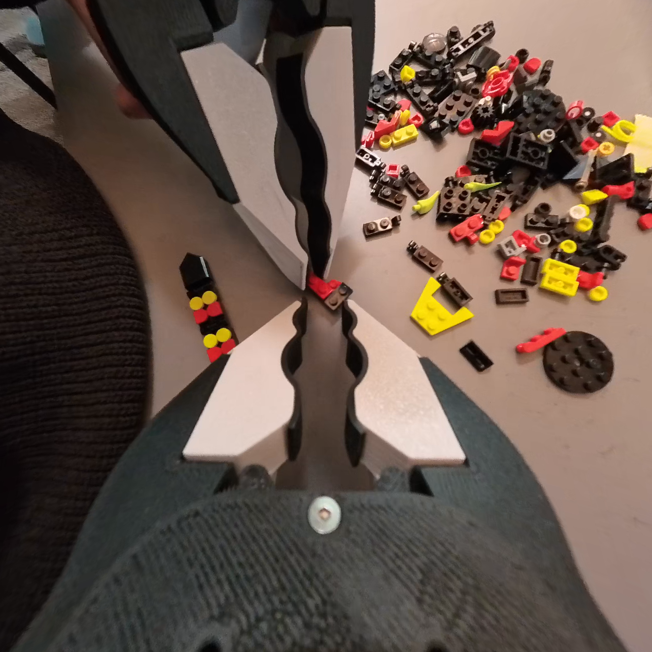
- If I'm looking through this camera, how far away is the spot at pixel (212, 116)? Reply in plain English.
- It's 8 centimeters away.
- How far away from the viewer does the spot at pixel (461, 22) sit? Reply in plain English.
- Its depth is about 19 centimeters.
- Report the point-to-point distance between the black round plate at (577, 361) and the yellow wedge plate at (437, 314). Reply in plain English.
- It comes to 7 centimeters.
- Does the yellow wedge plate at (437, 314) lie beyond 8.6 centimeters of the camera? Return a boolean.
- true
- Need depth of the black round plate at (577, 361) from the camera. Reply in plain English.
- 14 centimeters from the camera.
- What depth would a depth sensor at the camera report for the spot at pixel (290, 135)? Reply in plain English.
- The spot at pixel (290, 135) sits about 12 centimeters away.
